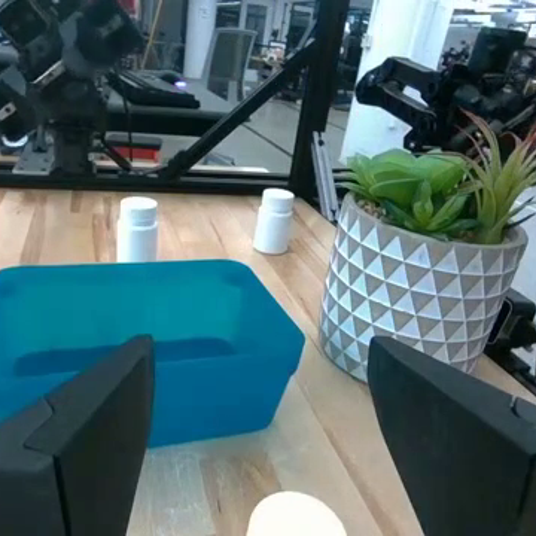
**Question:** Which side would I find the white triangle-patterned pot at pixel [423, 291] on relative to my fingers, left or right?
**Answer:** right

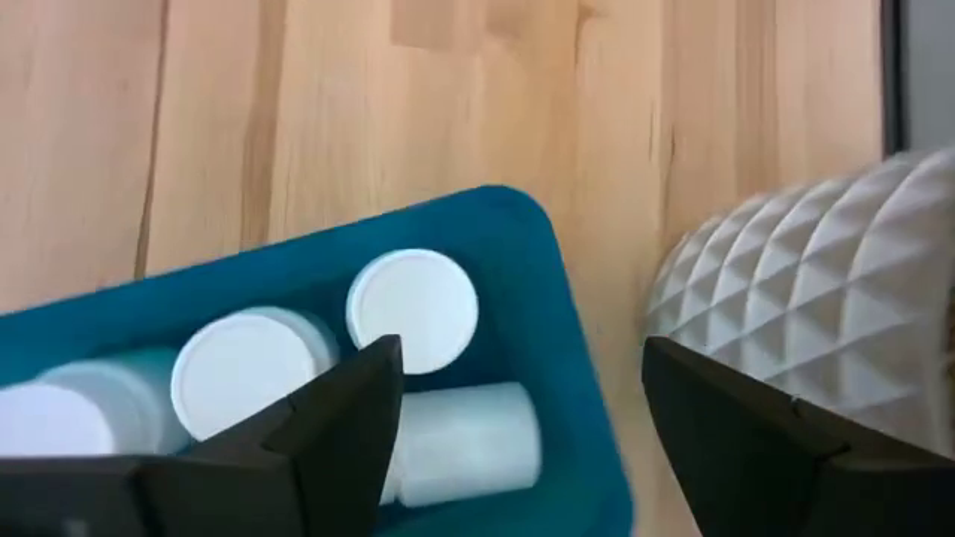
**Question:** Which side would I find the white faceted pot at pixel [808, 328] on relative to my fingers, left or right?
**Answer:** right

